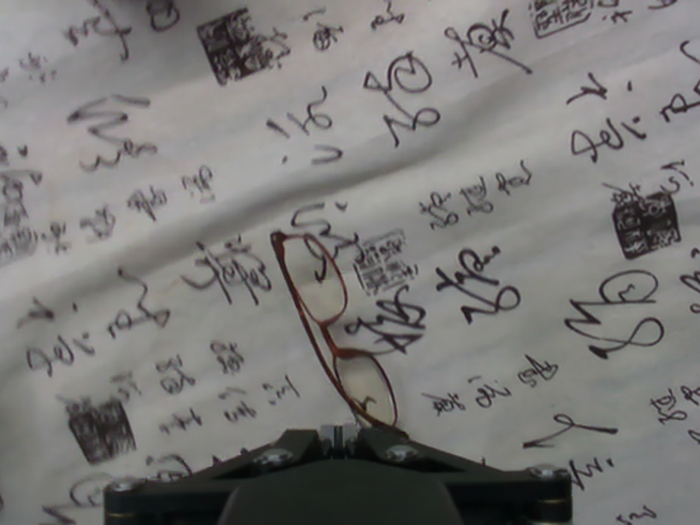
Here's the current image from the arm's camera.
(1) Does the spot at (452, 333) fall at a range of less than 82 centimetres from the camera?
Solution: yes
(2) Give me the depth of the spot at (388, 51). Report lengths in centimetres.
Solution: 34 centimetres
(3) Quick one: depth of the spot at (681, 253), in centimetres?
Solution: 35 centimetres
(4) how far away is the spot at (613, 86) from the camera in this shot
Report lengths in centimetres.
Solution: 33 centimetres
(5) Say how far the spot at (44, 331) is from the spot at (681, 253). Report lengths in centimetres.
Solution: 34 centimetres
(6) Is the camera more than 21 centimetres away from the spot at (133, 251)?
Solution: yes
